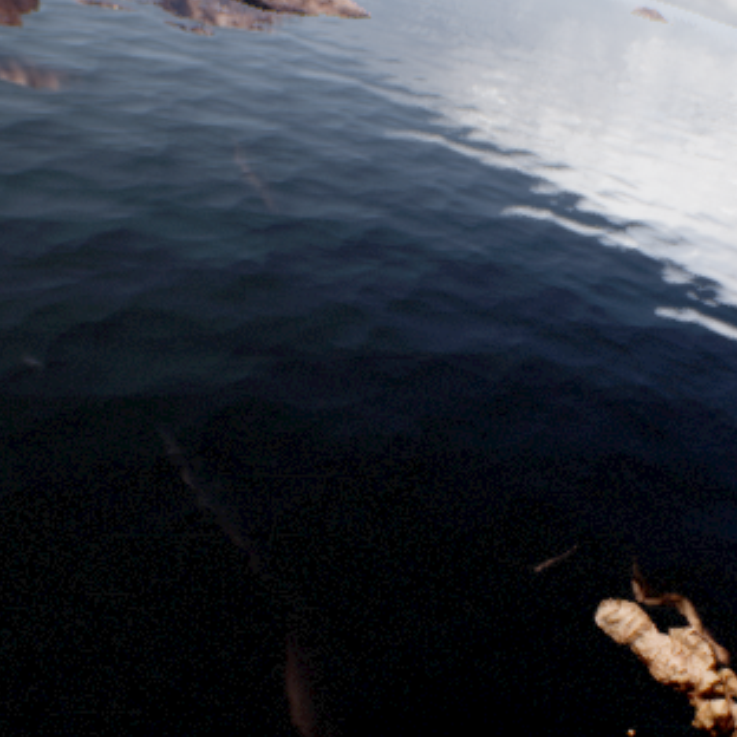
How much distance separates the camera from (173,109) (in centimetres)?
7801

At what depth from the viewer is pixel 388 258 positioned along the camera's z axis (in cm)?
5959

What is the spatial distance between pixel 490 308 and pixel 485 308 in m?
0.40

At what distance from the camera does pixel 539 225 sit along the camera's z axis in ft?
241

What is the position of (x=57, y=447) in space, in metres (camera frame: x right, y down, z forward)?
(-13.35, 3.63, 34.94)

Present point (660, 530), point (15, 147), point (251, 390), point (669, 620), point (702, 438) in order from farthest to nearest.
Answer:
point (15, 147), point (702, 438), point (251, 390), point (660, 530), point (669, 620)

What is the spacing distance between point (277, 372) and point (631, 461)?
20.9 m

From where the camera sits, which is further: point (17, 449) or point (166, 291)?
point (166, 291)

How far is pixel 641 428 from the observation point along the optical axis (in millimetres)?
45644

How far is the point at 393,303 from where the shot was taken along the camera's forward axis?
175 feet

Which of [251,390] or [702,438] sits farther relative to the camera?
[702,438]

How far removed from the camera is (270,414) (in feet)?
131

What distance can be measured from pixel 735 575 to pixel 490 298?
2845cm

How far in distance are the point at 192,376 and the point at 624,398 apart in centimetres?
2697

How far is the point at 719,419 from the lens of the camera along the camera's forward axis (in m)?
48.6

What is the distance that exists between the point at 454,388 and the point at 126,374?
59.1 feet

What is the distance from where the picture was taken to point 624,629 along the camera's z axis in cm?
3048

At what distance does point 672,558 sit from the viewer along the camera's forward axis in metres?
35.5

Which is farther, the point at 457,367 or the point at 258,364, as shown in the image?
the point at 457,367

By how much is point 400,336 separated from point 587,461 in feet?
48.7

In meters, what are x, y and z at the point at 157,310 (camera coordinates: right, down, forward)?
(-11.89, -3.10, 46.44)

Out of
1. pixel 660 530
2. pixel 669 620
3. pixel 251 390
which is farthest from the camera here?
pixel 251 390

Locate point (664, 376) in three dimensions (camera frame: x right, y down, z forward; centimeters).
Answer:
(2130, 54, 5225)
